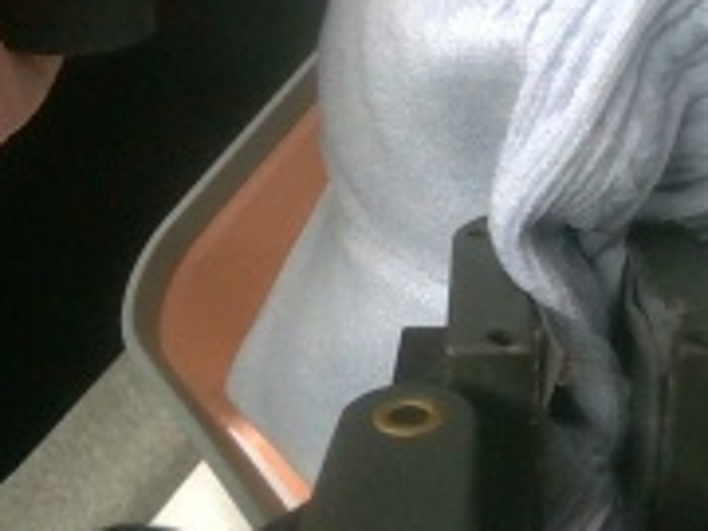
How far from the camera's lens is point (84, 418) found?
1.300 m

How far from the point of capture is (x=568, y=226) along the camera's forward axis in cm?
9.1

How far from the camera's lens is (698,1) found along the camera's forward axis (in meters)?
0.080

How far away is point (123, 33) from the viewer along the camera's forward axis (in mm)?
135

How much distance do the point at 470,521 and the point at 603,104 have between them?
0.044 meters

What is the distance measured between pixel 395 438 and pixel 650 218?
0.154ft

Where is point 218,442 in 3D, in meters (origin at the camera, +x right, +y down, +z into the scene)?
(-0.034, 0.046, 0.234)

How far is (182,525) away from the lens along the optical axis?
0.340 metres

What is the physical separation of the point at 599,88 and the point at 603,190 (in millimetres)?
11

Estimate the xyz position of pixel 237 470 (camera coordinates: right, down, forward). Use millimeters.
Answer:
(-28, 52, 227)

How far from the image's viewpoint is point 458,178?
10.6 centimetres

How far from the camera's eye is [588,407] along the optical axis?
8.9cm

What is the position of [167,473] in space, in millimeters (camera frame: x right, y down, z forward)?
(-231, 265, 1147)

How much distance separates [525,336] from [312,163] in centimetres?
22.7

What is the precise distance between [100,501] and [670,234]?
122.5 cm

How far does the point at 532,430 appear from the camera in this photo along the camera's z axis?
0.260ft

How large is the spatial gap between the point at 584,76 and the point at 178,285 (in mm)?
222

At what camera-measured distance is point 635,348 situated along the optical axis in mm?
87
